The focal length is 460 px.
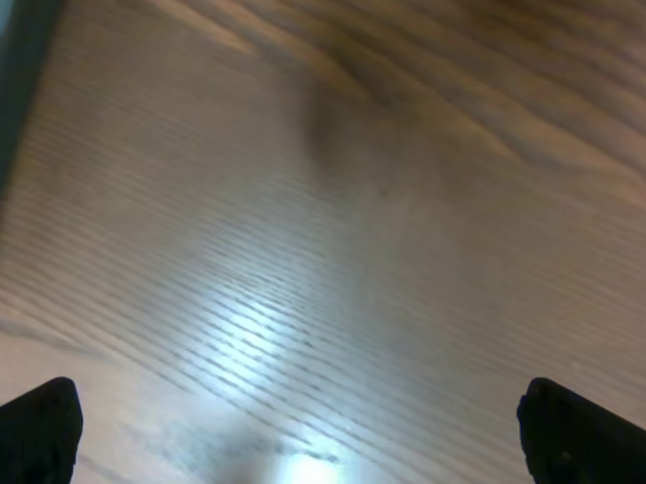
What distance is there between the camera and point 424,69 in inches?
8.62

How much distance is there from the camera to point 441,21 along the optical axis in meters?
0.215

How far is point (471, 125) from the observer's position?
0.222 meters

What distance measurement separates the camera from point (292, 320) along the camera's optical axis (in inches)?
9.53

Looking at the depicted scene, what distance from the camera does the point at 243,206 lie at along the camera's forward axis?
9.21 inches

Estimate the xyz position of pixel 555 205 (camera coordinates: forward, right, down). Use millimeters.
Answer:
(225, 111, -18)

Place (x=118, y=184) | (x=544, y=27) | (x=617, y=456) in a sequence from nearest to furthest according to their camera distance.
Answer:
1. (x=617, y=456)
2. (x=544, y=27)
3. (x=118, y=184)

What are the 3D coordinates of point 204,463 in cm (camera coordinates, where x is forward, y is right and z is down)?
(25.9, -6.9, 12.9)

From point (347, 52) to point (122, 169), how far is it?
12.9cm

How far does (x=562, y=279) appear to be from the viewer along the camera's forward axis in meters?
0.231

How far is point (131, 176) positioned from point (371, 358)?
0.522 ft

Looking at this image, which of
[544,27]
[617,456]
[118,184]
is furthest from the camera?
[118,184]

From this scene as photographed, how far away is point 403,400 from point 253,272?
105mm

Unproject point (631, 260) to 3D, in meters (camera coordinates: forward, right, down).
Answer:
(0.227, 0.148, 0.009)

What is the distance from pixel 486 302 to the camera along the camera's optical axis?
23.5 cm

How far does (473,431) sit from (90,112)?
0.263 meters

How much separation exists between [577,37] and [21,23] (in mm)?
251

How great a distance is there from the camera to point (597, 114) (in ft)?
0.715

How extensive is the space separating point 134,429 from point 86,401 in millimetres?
33

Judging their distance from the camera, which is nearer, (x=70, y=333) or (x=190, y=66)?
(x=190, y=66)

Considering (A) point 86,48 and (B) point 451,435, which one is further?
(B) point 451,435

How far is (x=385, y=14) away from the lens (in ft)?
0.709
